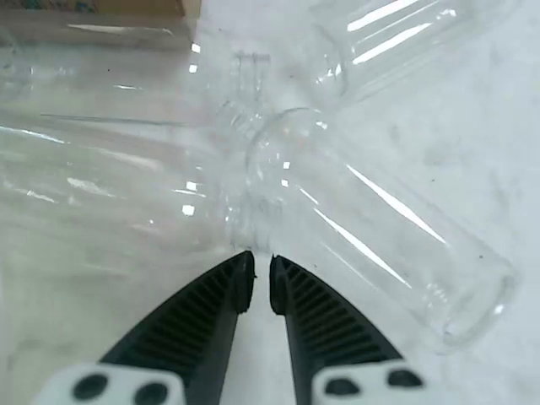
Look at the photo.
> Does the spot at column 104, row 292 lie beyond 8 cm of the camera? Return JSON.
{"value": true}
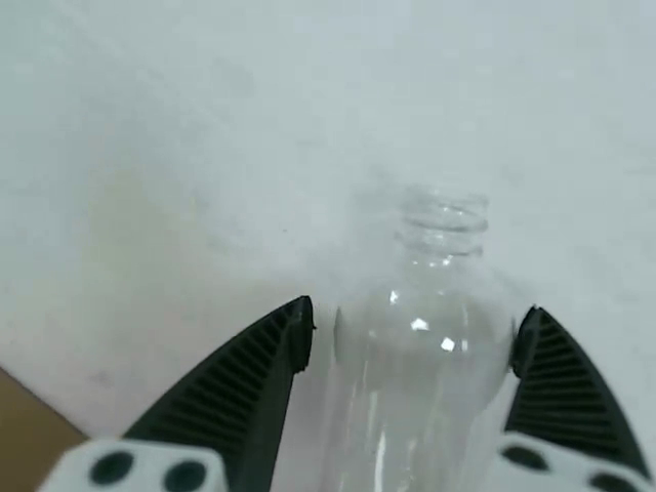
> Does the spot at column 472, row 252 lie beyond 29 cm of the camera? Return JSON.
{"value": false}
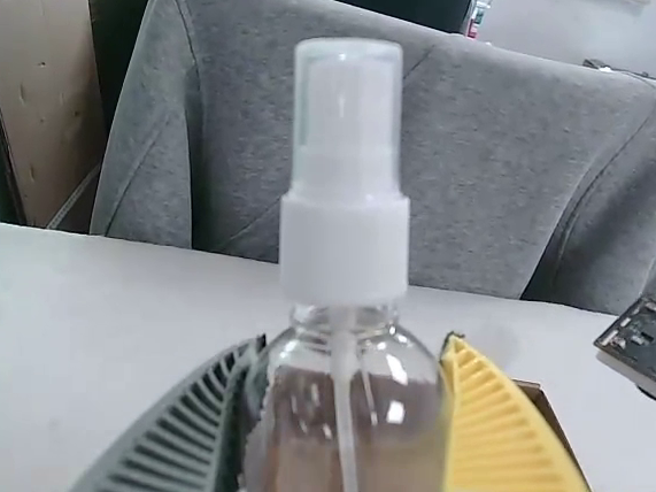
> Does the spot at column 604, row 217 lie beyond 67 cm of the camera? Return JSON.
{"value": false}
